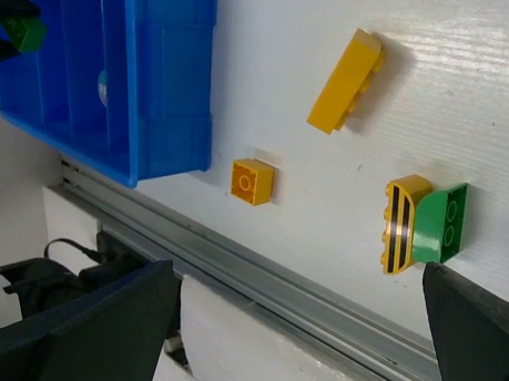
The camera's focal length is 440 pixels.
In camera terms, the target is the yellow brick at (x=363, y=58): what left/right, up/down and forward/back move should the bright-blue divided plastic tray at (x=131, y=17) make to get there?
right: 167 millimeters; down: 52 millimeters; back: 55 millimeters
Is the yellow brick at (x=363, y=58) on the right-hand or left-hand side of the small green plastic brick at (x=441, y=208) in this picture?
left
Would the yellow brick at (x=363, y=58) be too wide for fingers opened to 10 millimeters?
yes
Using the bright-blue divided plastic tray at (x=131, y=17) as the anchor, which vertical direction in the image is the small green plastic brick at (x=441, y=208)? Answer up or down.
down
